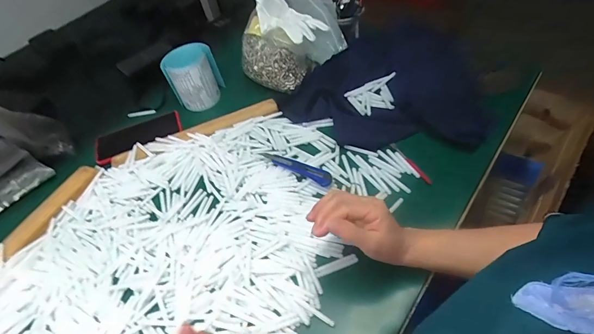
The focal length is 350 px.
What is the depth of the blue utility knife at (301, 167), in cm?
56.1
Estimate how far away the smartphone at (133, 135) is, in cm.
67.1
